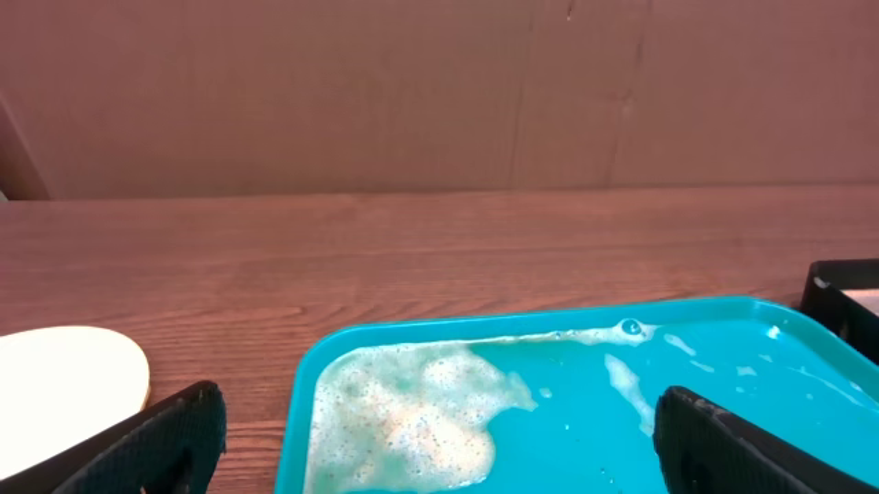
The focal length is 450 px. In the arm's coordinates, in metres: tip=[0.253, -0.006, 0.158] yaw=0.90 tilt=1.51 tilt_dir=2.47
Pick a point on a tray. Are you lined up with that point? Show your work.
Tray: at (734, 347)
Where the gripper would land if lowered vertically: below the picture
Error right in the picture: about 0.238 m
Error up in the picture: about 0.202 m
Picture right, in the arm's axes = (cos(yaw), sin(yaw)) = (cos(0.90), sin(0.90)) = (0.622, 0.783)
Picture up, in the arm's axes = (-sin(yaw), cos(yaw)) = (-0.783, 0.622)
Move = error right * picture right + error up * picture up = 0.238 * (0.622, 0.783) + 0.202 * (-0.783, 0.622) = (-0.010, 0.312) m
New position = tip + move = (0.253, -0.006) + (-0.010, 0.312) = (0.243, 0.306) m
Distance to move = sqrt((-0.010)^2 + 0.312^2) = 0.312 m
Lined up (within 0.02 m)? 0.312 >= 0.02, so no
